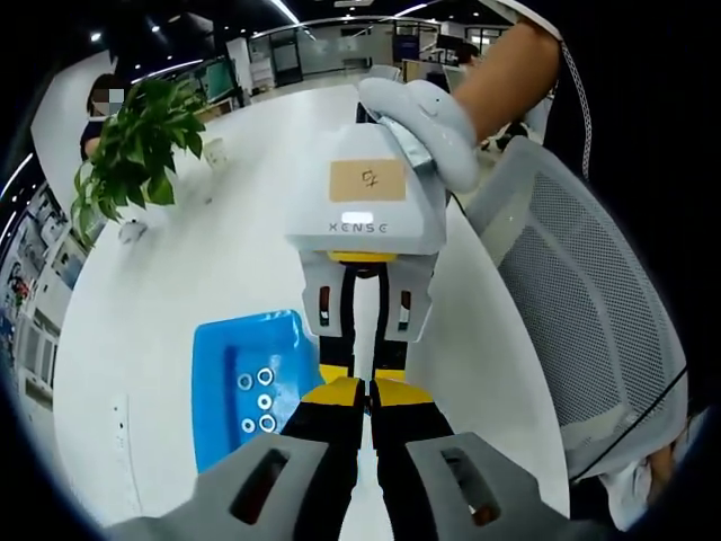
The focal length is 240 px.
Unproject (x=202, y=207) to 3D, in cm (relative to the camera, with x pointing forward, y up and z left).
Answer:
(42.6, 14.1, 36.1)

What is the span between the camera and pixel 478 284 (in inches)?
10.91

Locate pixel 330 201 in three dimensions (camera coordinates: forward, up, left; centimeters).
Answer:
(7.9, 2.4, 1.2)

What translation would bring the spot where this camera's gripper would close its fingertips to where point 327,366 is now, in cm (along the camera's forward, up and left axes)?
(4.4, -1.0, 3.0)

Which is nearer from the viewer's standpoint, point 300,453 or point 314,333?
point 300,453

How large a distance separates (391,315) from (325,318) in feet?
0.148

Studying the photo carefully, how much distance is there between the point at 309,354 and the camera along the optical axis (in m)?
0.220

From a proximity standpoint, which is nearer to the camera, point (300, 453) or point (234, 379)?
point (300, 453)

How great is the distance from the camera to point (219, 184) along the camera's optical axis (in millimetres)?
481

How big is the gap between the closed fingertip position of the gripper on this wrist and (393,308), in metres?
0.054

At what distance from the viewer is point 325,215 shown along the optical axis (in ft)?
0.259

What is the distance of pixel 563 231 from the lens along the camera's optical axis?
225 millimetres

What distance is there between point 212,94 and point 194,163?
0.904 metres

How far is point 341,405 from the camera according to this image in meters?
0.081

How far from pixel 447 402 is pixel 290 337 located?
175 millimetres

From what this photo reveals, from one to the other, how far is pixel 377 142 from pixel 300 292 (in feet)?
0.774

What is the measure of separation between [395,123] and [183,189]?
0.699 metres

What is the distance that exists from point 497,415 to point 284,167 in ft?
1.910

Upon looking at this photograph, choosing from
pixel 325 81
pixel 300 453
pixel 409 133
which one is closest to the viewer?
pixel 300 453

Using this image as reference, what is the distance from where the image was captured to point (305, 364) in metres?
0.201

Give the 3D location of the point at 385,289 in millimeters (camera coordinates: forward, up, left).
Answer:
(160, -12, -14)

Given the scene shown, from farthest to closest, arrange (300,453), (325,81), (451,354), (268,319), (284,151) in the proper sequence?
(325,81) → (284,151) → (451,354) → (268,319) → (300,453)

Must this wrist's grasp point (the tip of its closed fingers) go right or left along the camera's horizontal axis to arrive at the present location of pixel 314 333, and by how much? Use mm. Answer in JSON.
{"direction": "left", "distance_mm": 38}

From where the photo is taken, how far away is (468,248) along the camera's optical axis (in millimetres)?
313

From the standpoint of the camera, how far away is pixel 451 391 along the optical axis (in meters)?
0.206

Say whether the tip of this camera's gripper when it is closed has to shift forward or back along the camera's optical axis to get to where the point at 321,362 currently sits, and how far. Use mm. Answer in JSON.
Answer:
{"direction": "forward", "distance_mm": 44}

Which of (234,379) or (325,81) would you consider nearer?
(234,379)
